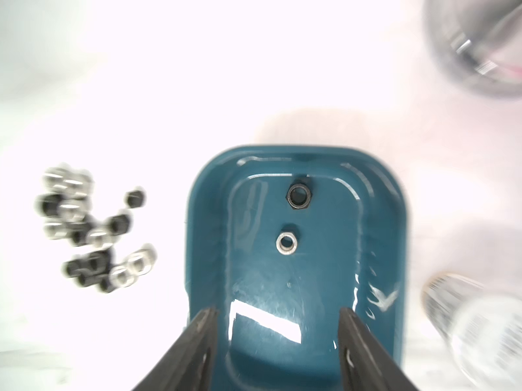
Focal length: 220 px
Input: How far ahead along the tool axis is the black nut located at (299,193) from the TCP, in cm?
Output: 13.1cm.
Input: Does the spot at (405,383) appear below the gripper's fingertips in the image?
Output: Yes.
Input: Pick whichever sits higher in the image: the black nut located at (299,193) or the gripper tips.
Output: The black nut located at (299,193).
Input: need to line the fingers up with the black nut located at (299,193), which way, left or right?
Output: Right.
